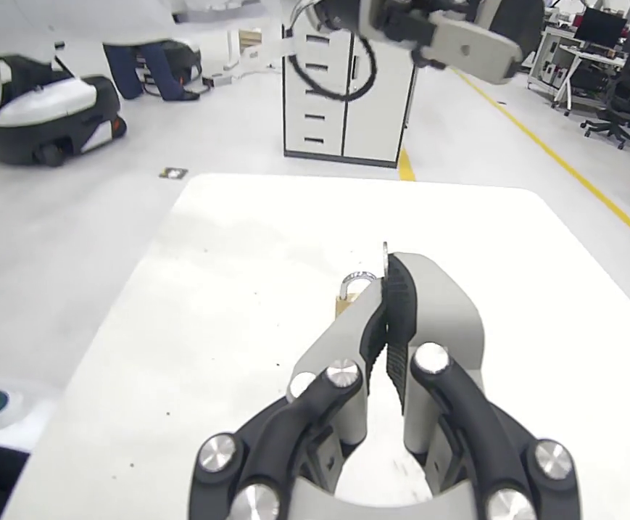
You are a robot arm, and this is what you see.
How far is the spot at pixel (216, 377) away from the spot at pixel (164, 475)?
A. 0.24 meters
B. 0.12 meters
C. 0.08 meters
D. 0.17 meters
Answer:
C
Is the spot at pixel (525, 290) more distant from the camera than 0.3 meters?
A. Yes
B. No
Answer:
A
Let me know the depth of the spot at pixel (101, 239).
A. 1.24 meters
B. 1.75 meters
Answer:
B
